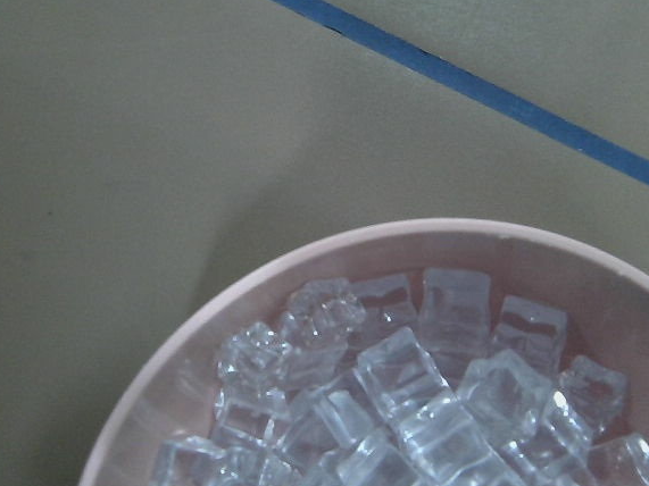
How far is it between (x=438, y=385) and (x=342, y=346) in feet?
0.115

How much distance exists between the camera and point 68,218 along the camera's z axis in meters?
0.231

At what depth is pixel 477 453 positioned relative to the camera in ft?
0.582

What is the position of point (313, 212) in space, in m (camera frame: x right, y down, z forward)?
(-0.005, -0.013, 0.234)

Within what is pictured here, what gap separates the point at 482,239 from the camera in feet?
0.471

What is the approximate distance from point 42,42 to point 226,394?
0.575 feet

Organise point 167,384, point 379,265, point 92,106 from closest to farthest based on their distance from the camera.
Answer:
point 167,384
point 379,265
point 92,106

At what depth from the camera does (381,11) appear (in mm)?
234

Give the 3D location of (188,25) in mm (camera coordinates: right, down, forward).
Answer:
(-61, -97, 232)

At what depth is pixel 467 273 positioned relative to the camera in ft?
0.608

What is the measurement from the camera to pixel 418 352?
18.4 centimetres

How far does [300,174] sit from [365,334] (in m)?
0.081

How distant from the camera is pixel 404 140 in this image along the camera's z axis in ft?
0.770

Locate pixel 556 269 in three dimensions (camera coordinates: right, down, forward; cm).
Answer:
(6.8, 0.8, 15.5)

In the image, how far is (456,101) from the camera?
9.26 inches

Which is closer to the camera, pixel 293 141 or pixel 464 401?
pixel 464 401

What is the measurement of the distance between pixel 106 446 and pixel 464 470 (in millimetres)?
113

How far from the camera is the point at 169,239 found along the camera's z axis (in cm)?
23.2

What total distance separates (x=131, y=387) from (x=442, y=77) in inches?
7.14

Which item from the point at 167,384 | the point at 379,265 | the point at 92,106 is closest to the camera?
the point at 167,384

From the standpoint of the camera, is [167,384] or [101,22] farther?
[101,22]

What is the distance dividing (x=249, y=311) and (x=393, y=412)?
0.062 meters

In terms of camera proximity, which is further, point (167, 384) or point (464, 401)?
point (464, 401)
